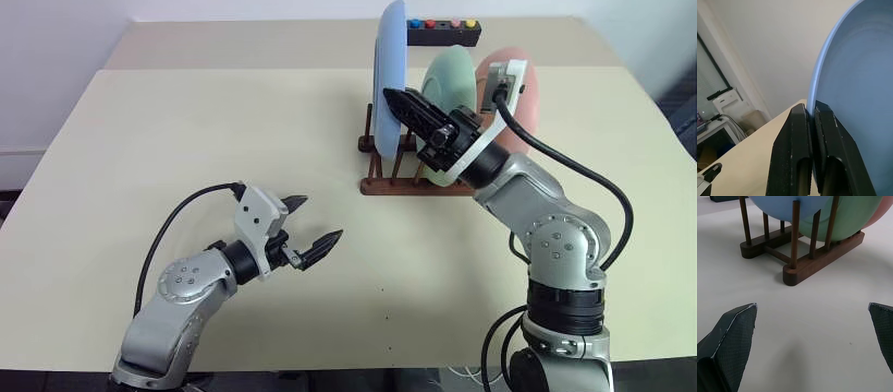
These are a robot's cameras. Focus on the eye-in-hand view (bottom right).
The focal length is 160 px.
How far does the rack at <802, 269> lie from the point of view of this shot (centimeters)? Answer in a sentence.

The distance from the camera to the rack at <802, 269> is 20.9cm.

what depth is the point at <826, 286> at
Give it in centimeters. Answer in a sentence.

Looking through the camera, the point at <826, 286> is about 21.7cm away.

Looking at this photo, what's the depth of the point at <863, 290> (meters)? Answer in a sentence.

The range from the camera to the point at <863, 290> is 0.212m.

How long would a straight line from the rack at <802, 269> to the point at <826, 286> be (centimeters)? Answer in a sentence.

Taking depth into account, the rack at <802, 269> and the point at <826, 286> are 4.0cm apart.

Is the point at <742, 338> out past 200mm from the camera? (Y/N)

N

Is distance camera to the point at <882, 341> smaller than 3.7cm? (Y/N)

N

